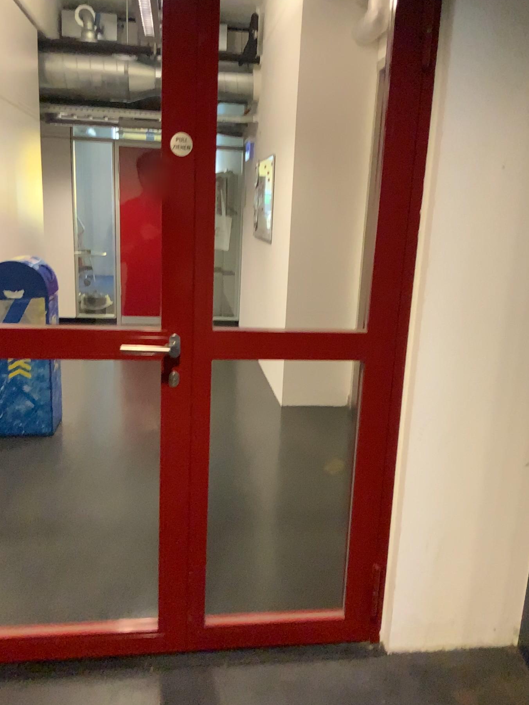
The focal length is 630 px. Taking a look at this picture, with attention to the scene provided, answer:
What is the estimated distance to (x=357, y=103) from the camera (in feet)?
14.2

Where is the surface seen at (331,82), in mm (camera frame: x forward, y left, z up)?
(4303, -457, 1856)

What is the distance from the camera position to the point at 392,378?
1.95 meters

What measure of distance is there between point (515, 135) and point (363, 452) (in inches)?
41.1

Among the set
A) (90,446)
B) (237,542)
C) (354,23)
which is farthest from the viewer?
(354,23)

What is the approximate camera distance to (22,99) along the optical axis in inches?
190

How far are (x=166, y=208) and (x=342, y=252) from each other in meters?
2.92

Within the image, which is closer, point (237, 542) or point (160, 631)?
point (160, 631)

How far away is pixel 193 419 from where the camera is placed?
1.89 meters

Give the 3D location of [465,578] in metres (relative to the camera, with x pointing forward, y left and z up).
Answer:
(2.11, -0.68, -0.76)

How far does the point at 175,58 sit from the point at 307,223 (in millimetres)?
2920

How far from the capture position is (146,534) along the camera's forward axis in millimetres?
2856

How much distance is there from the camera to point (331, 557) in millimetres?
2675

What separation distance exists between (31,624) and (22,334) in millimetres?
977

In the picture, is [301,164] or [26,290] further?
[301,164]

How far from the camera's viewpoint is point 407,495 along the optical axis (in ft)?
6.57

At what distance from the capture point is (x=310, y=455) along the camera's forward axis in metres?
3.82

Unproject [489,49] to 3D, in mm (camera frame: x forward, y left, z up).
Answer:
(1721, -619, 833)

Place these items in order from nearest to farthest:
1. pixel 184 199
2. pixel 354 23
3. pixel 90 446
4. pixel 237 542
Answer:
pixel 184 199 → pixel 237 542 → pixel 90 446 → pixel 354 23

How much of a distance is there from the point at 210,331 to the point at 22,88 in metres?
3.94

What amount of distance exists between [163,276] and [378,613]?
4.43 feet

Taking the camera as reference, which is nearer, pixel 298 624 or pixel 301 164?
pixel 298 624

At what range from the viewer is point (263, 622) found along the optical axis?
2110mm
